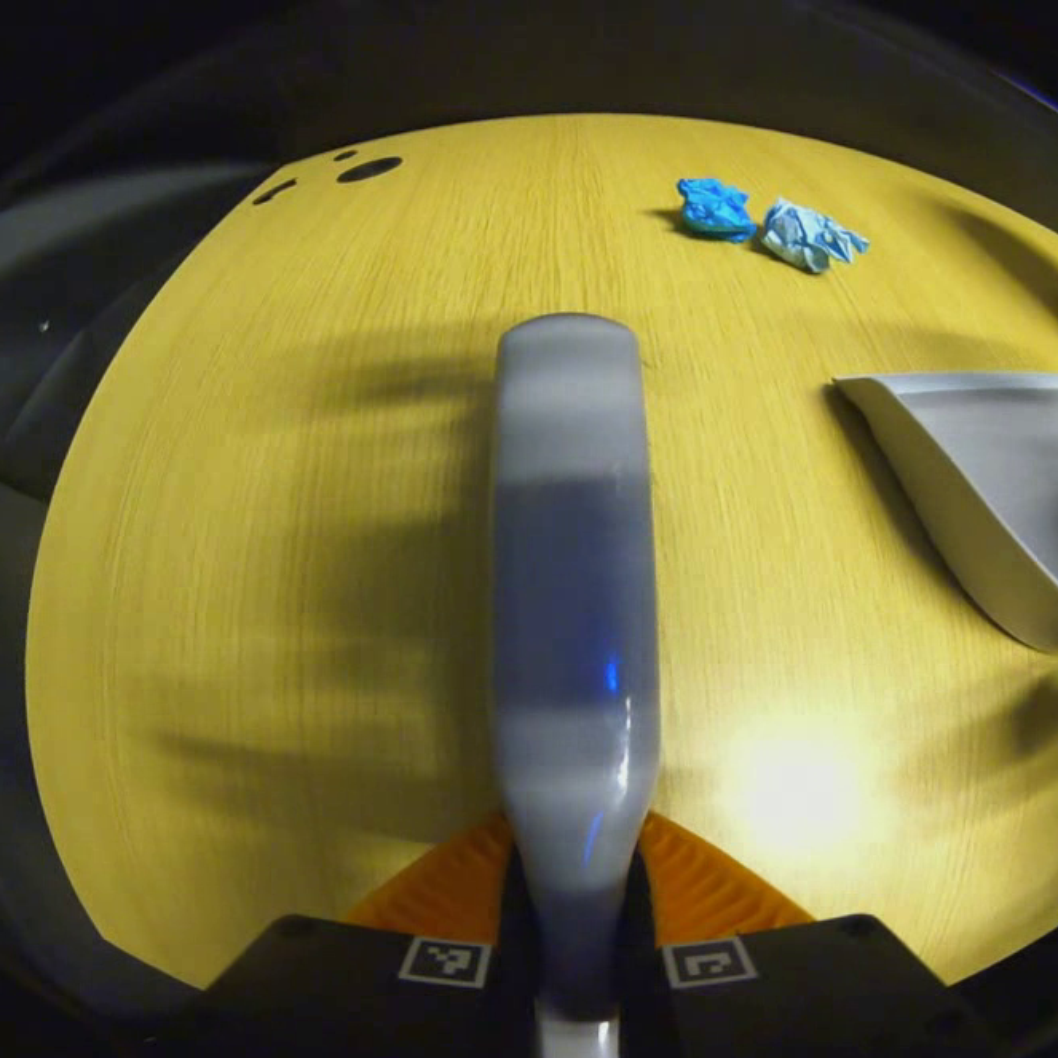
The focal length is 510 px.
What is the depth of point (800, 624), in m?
0.158
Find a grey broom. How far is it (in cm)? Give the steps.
Pixel: (573, 607)
Opposite edges: (493, 731), (658, 731)
Apparent span = 658 − 493 = 165 px
Physical span ≈ 3.5 cm
Depth = focal length × physical span / apparent span = 510 × 3.5 / 165 = 10.8 cm
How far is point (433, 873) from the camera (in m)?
0.095
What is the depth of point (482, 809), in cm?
14.5
